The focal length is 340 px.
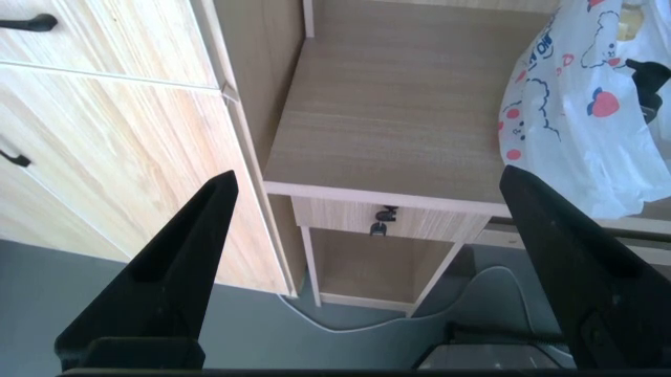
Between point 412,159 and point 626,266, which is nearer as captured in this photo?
point 626,266

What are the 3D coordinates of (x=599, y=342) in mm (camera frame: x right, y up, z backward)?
(63, -35, -83)

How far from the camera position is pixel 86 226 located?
845 millimetres

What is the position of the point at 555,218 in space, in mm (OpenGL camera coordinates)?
(64, -6, -102)

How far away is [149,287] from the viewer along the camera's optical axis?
0.270 ft

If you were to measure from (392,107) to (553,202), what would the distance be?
18.01 inches

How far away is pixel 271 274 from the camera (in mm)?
891

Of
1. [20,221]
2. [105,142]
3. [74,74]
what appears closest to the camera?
[74,74]

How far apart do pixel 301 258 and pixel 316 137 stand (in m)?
0.548

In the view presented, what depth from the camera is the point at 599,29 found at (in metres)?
0.369

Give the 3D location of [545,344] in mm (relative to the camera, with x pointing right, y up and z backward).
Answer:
(618, -435, -1030)

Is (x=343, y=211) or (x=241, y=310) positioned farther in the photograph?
(x=241, y=310)

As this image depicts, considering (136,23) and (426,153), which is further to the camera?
(426,153)

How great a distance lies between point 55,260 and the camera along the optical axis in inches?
46.48

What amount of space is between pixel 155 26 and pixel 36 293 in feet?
3.948

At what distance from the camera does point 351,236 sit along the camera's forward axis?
3.520 ft

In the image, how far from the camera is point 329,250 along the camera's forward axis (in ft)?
3.450

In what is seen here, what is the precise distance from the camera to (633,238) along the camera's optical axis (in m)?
0.530

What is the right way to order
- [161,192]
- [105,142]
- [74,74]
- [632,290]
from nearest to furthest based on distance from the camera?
1. [632,290]
2. [74,74]
3. [105,142]
4. [161,192]

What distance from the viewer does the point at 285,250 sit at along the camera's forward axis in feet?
2.615

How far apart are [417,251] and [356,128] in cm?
55.8

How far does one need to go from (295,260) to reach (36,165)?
566mm

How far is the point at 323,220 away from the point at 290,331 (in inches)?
24.24
